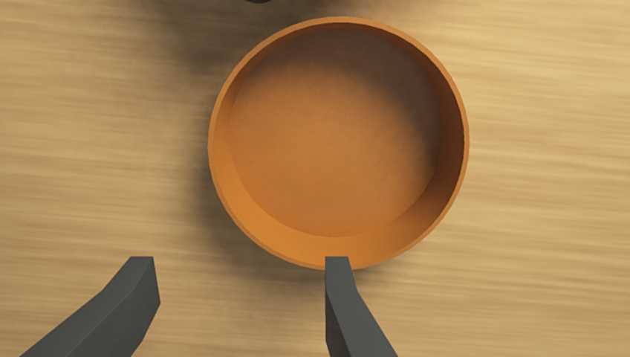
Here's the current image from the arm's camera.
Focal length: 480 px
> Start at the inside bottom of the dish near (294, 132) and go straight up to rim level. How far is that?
Roughly 1 inch
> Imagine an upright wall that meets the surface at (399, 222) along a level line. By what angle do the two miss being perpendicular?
Roughly 83°
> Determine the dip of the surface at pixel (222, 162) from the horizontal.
Roughly 84°
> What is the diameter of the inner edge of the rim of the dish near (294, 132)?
Roughly 4 inches
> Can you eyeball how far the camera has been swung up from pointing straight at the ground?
Roughly 18°
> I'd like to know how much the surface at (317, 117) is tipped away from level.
Roughly 0°
